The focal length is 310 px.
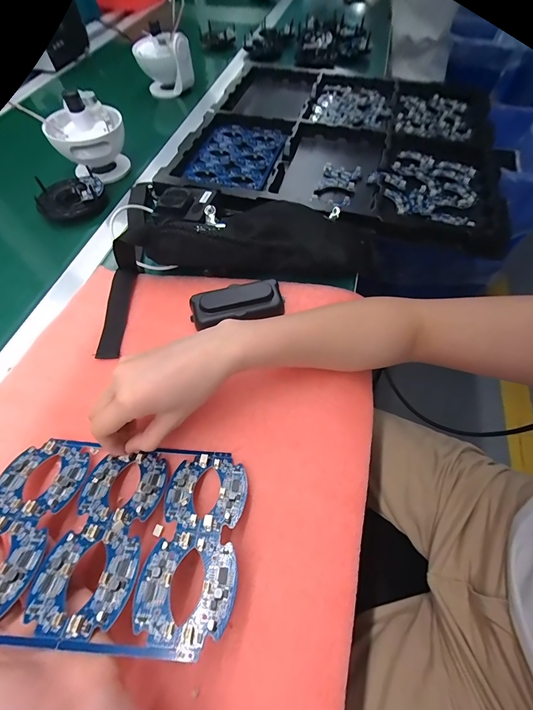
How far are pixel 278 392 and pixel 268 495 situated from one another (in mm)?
96

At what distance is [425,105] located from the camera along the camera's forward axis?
0.665m

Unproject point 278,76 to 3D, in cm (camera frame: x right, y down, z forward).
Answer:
(2.8, -64.4, 71.8)

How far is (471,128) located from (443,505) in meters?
0.681

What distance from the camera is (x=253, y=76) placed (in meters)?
0.700

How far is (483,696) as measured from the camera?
33.6 centimetres

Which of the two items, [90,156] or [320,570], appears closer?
[320,570]

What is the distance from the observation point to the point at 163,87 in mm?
713

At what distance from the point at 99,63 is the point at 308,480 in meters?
1.296

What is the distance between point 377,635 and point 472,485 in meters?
0.242

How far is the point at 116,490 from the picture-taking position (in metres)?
0.274

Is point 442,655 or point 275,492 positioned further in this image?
point 442,655

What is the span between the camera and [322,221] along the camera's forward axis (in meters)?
0.412

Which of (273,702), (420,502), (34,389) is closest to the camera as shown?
(273,702)

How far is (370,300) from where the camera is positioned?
32.4cm

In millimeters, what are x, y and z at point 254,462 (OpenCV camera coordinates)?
(-12, 100, 287)

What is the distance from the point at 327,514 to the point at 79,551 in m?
0.194

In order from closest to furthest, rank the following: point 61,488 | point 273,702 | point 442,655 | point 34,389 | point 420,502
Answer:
point 273,702, point 61,488, point 34,389, point 442,655, point 420,502

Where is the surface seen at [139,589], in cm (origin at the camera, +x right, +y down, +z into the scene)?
(-8.6, 16.0, 21.1)

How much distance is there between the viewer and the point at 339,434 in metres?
0.304

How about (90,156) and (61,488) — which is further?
(90,156)

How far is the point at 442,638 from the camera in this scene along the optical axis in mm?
375

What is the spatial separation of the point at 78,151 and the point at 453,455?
746mm
